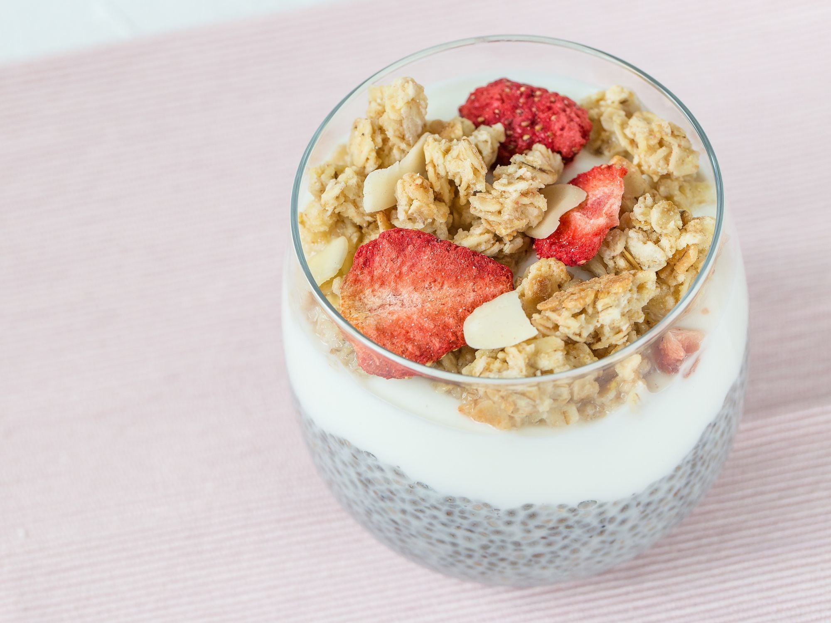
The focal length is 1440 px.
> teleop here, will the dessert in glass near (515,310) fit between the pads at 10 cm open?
yes
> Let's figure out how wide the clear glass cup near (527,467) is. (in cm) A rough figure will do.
I'd say 8 cm.
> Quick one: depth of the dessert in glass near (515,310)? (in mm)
Maybe 241 mm.
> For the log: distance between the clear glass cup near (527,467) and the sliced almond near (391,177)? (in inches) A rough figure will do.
2 in or so.
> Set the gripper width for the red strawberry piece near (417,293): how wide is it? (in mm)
24 mm, roughly.
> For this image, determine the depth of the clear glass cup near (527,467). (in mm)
That's 247 mm.
